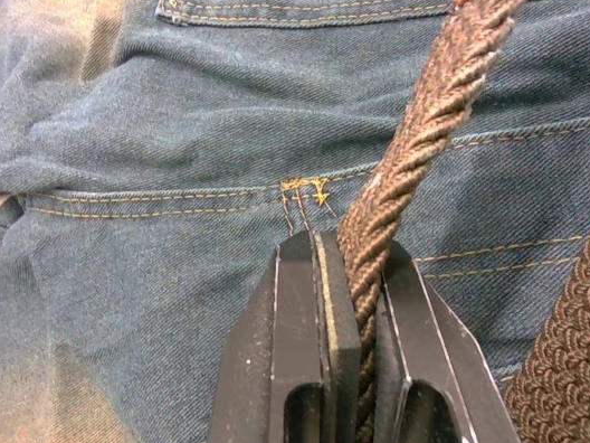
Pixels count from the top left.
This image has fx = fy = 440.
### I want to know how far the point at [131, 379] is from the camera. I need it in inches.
6.2 in

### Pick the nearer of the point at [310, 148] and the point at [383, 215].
the point at [383, 215]

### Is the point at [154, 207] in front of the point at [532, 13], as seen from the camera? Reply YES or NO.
NO

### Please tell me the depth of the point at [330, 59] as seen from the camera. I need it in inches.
6.8 in

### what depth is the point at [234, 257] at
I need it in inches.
6.4 in

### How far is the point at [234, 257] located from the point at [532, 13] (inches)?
5.2 in

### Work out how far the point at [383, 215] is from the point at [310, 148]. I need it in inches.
3.6 in

